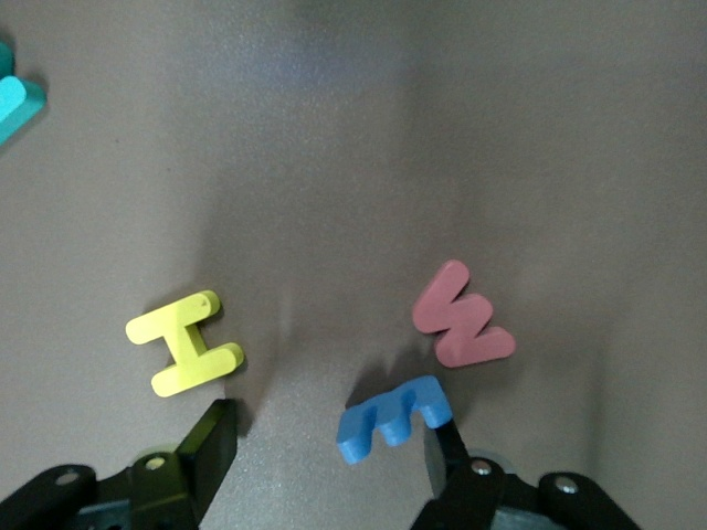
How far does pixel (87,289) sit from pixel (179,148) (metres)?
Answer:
0.060 metres
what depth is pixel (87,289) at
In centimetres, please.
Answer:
15.0 centimetres
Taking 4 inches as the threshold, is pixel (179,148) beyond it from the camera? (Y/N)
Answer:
Y
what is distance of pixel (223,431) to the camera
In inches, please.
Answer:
5.6 inches
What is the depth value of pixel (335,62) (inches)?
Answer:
5.3 inches
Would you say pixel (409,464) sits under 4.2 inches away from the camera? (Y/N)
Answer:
N
